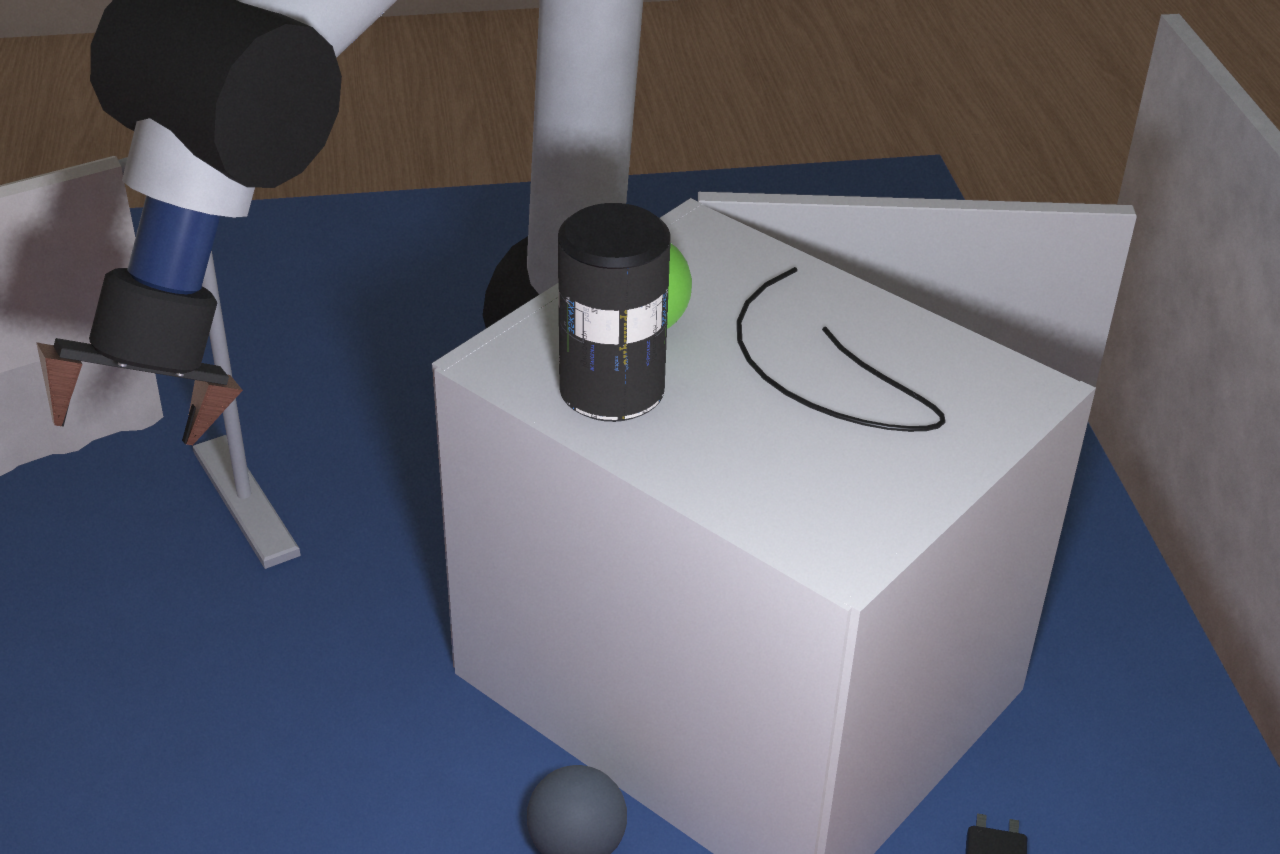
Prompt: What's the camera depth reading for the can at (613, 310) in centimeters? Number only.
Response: 101.6

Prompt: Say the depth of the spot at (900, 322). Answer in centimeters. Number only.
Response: 116.1

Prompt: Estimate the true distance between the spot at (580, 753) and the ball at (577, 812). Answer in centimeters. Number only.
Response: 10.6

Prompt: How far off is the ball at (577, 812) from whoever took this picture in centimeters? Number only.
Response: 112.5

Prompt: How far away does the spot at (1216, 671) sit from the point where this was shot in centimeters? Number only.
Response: 131.3

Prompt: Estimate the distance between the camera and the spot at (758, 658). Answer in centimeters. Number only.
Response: 103.2

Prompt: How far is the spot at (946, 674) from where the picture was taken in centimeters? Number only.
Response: 113.0

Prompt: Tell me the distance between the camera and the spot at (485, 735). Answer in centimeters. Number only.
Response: 125.0

